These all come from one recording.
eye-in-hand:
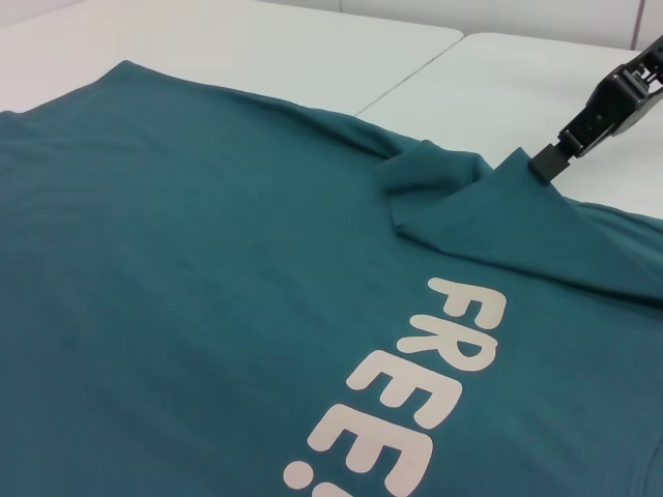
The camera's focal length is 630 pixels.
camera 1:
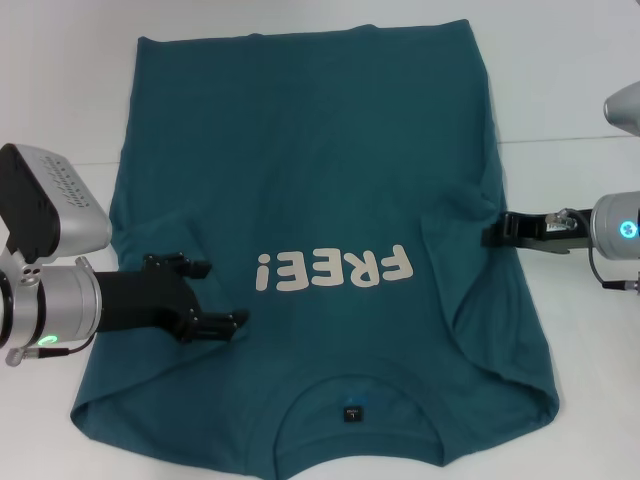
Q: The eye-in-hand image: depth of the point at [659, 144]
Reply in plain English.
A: It's 50.6 cm away.
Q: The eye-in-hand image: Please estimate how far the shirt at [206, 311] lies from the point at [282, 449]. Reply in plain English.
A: Straight line: 10.9 cm.
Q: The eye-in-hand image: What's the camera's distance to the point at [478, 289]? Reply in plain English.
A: Roughly 37.2 cm from the viewpoint.
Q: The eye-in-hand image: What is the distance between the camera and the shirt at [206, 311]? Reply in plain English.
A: Maybe 36.8 cm.
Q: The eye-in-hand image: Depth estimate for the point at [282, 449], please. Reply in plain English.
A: It's about 28.8 cm away.
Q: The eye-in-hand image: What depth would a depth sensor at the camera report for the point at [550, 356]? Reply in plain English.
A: It's about 32.7 cm away.
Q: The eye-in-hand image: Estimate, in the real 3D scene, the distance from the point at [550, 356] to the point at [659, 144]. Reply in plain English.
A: Close to 27.3 cm.
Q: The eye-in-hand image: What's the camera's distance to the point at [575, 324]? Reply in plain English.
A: That's 34.4 cm.
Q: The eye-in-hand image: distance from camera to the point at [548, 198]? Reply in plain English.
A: Roughly 41.2 cm from the viewpoint.
